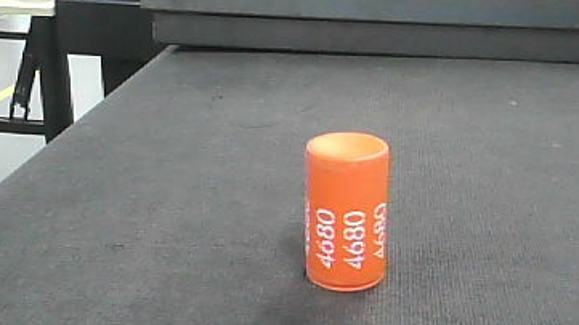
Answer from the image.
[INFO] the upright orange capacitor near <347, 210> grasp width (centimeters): 4.5
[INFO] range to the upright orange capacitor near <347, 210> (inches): 16.5
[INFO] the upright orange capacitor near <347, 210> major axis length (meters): 0.089
